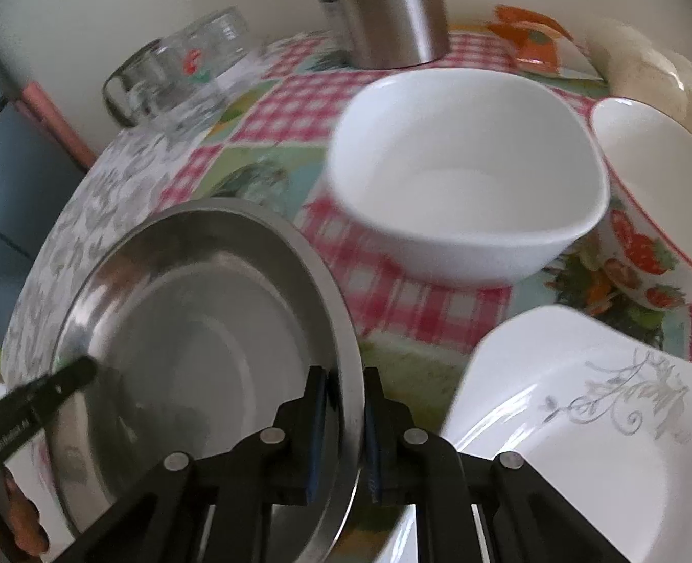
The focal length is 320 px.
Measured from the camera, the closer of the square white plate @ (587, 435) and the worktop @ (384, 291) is the square white plate.
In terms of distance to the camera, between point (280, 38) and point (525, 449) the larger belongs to point (280, 38).
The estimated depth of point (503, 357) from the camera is 10 centimetres.
